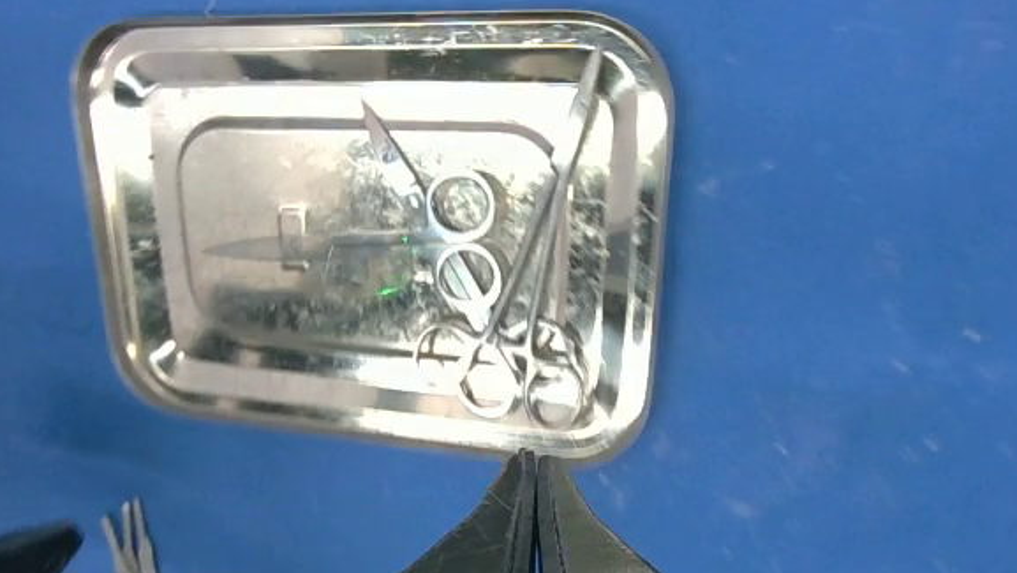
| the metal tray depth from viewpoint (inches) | 11.7 |
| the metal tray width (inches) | 6.5 |
